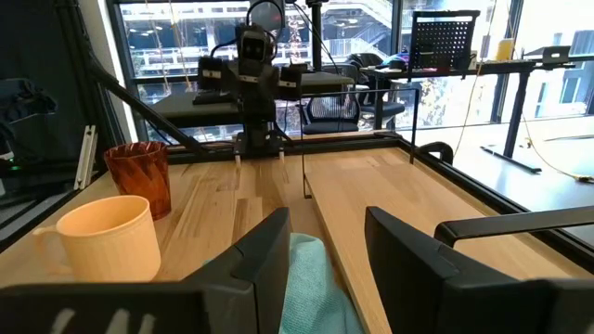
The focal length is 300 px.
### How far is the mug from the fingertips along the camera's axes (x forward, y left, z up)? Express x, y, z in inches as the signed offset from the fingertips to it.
(7.0, 7.8, -2.1)

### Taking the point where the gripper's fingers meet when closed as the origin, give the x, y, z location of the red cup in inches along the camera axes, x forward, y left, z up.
(13.2, 9.9, 0.2)

